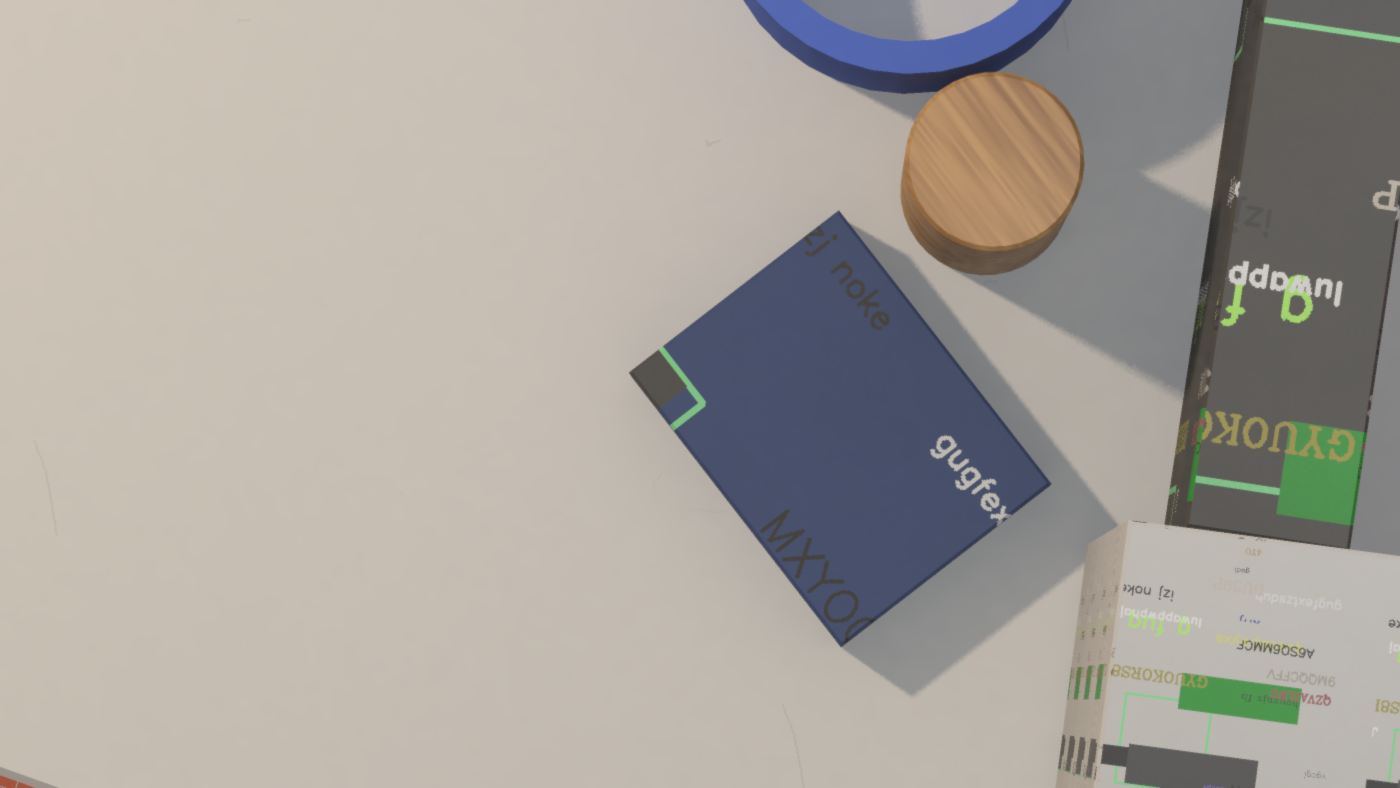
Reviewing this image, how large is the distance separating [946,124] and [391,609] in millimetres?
188

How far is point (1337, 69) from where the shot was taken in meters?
1.39

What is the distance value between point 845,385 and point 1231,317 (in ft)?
0.37

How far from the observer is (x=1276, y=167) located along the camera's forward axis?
139.1 cm

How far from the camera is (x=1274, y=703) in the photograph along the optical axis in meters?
1.28

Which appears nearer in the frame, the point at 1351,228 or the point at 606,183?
the point at 1351,228

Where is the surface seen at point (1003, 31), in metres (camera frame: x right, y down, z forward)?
(0.070, -0.083, 1.438)

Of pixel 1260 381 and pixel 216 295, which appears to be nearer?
pixel 1260 381

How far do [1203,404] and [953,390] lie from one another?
8.9 centimetres

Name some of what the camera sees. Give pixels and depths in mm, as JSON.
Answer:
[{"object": "cylinder", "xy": [990, 173], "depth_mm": 1403}]

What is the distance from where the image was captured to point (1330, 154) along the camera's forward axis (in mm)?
1391

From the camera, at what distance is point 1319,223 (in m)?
1.39

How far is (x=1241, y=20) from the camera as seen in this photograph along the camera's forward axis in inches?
58.13

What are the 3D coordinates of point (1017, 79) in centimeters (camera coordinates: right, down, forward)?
(7.1, -7.1, 140.4)

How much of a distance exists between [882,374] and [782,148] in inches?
2.50

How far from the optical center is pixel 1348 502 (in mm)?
1387

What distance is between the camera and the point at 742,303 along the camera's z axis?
1.46 metres
